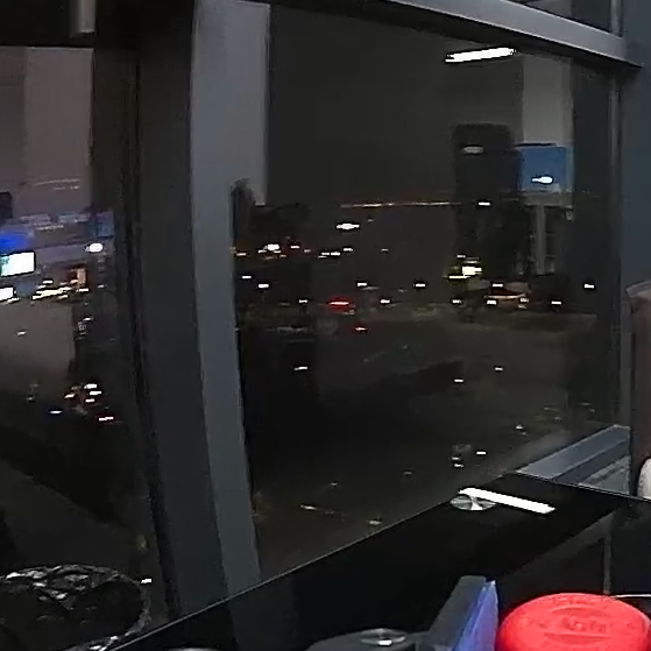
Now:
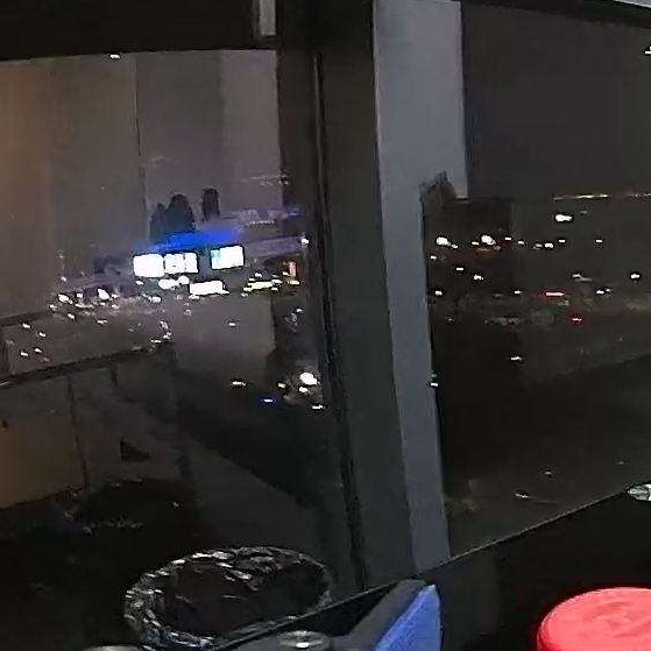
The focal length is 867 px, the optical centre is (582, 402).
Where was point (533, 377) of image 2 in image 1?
[330, 389]
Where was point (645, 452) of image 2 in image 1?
[432, 461]
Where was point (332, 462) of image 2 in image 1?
[132, 477]
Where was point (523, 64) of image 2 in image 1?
[329, 70]
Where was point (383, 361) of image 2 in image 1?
[183, 372]
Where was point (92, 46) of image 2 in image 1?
out of view
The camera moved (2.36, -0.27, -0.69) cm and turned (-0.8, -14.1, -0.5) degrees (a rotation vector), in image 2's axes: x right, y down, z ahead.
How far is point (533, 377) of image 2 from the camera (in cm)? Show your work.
Same point in image 1: (330, 389)
Lens distortion: too large to triangulate
Depth ~ 188.1 cm
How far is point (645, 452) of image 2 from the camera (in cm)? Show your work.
Same point in image 1: (432, 461)
Lens distortion: small
Without the rotation = (432, 461) rotated by (0.8, 14.1, 0.5) degrees = (647, 448)
Disparity in y = 448 - 452 = -4 px, too small to triangulate
Depth ~ 215.6 cm
